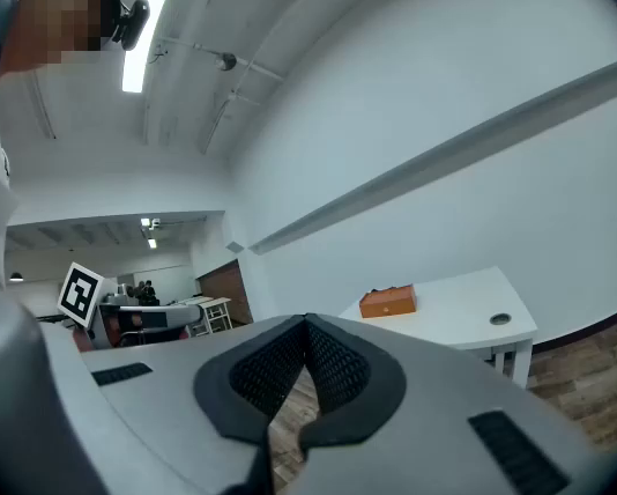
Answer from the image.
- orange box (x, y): (388, 302)
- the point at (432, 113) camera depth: 70 cm
